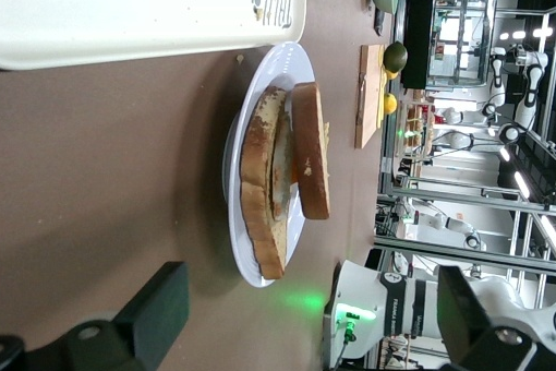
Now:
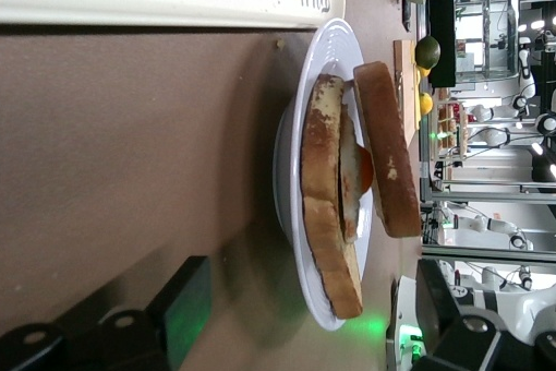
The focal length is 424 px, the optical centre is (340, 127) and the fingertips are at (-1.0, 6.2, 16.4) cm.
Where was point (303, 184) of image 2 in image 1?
[241, 172]
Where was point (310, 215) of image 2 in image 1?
[245, 196]
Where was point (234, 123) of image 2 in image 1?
[193, 122]
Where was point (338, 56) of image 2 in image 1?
[289, 70]
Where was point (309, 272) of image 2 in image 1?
[240, 239]
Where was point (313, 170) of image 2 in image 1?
[249, 163]
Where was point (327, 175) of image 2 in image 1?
[260, 167]
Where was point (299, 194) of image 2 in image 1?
[237, 179]
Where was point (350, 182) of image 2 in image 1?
[279, 174]
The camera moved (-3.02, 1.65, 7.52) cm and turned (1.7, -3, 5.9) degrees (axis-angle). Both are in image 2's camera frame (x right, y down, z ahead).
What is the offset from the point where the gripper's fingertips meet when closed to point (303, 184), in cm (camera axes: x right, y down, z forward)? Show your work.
In image 1: (241, 172)
Lens distortion: small
With the camera's turn undone = (241, 172) rotated by (-1.7, 3, -5.9) degrees = (270, 193)
Parallax in x = 270 - 303 = -33 px
Pixels from centre = 270 - 340 = -70 px
Depth = (focal length * move right - pixels from centre * move ahead) / parallax = (424 * (-3.02) - (-70) * 7.52) / (-33) = (-1280.48 - (-526.4)) / (-33) = -754.08 / (-33) = 22.9 cm
Right of the camera = (x - centre x) * depth / focal length = (303 - 340) * 22.9 / 424 = -2.0 cm
Down from the camera = (y - centre y) * depth / focal length = (184 - 127) * 22.9 / 424 = 3.1 cm
Offset = (right, down, depth) - fingertips = (-2.0, 3.1, 22.9) - (-1.0, 6.2, 16.4) = (-1.0, -3.1, 6.5) cm
Would closing now pinch that exact spot? no
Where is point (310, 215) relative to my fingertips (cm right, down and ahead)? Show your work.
In image 1: (245, 196)
Lens distortion: small
With the camera's turn undone = (245, 196) rotated by (-1.7, 3, -5.9) degrees = (276, 216)
Parallax in x = 276 - 310 = -34 px
Pixels from centre = 276 - 340 = -64 px
Depth = (focal length * move right - pixels from centre * move ahead) / parallax = (424 * (-3.02) - (-64) * 7.52) / (-34) = (-1280.48 - (-481.28)) / (-34) = -799.2 / (-34) = 23.5 cm
Right of the camera = (x - centre x) * depth / focal length = (310 - 340) * 23.5 / 424 = -1.7 cm
Down from the camera = (y - centre y) * depth / focal length = (215 - 127) * 23.5 / 424 = 4.9 cm
Offset = (right, down, depth) - fingertips = (-1.7, 4.9, 23.5) - (-1.0, 6.2, 16.4) = (-0.7, -1.3, 7.1) cm
Would closing now pinch that exact spot? no
